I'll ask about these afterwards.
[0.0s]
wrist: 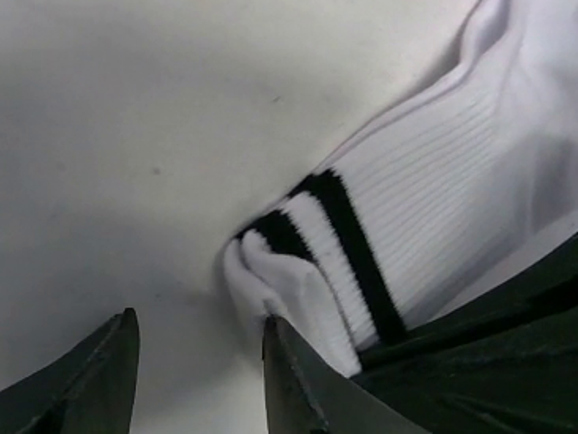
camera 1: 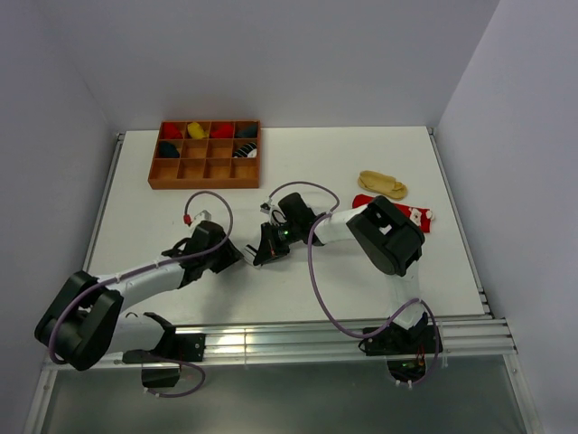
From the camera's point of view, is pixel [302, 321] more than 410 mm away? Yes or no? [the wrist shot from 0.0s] No.
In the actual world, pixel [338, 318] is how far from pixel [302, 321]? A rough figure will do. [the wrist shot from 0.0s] Just about 14 mm.
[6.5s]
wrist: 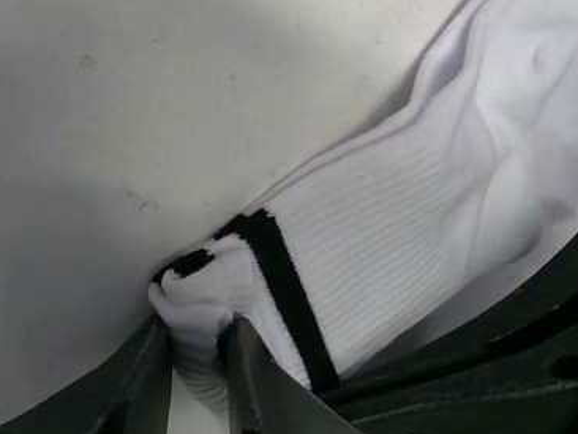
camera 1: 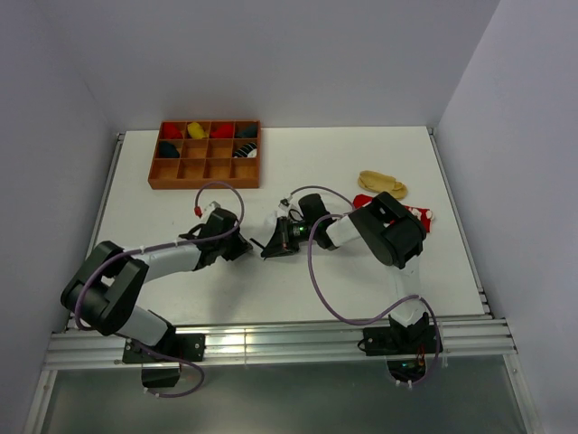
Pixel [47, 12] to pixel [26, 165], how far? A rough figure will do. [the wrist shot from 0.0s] That's roughly 30 mm.
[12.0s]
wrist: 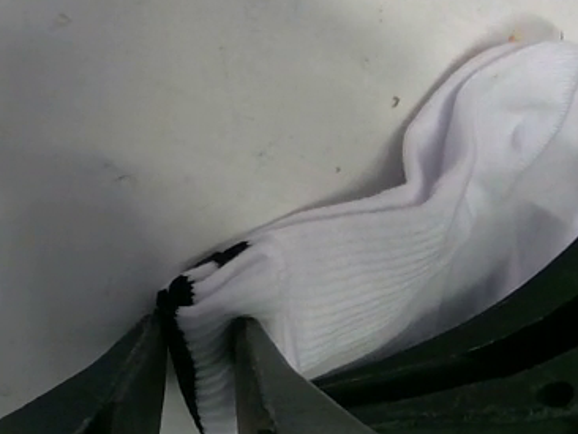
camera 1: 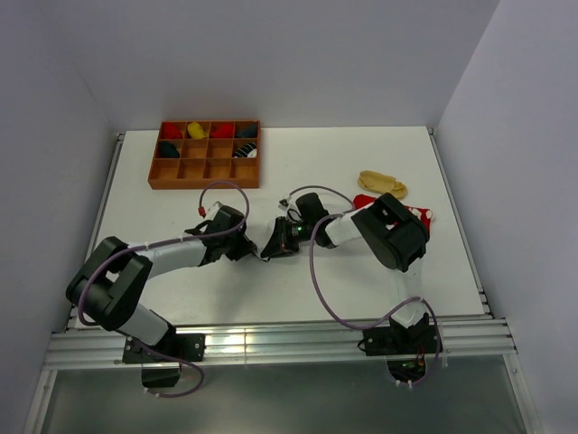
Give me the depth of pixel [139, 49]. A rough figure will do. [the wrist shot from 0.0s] 131 mm, roughly.
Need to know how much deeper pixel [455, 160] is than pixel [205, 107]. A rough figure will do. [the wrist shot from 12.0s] That's about 50 mm.
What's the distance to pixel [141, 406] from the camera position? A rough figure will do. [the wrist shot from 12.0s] About 120 mm.
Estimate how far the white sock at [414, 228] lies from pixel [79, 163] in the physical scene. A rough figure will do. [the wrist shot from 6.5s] My estimate is 100 mm.
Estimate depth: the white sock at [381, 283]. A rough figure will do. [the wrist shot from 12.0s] Roughly 179 mm from the viewpoint.
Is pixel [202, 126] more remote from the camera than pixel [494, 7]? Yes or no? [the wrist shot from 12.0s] No.
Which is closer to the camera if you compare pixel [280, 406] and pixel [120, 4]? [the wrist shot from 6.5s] Pixel [280, 406].
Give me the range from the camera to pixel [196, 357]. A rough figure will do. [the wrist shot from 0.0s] I'd estimate 163 mm.
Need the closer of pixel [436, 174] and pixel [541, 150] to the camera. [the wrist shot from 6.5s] pixel [436, 174]
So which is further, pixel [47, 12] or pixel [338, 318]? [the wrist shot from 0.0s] That would be pixel [338, 318].
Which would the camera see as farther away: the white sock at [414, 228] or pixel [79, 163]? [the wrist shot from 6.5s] The white sock at [414, 228] sits farther back.
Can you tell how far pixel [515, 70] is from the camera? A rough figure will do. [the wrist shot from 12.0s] Approximately 184 mm.
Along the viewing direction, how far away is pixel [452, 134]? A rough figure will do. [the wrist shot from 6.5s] Looks like 181 mm.
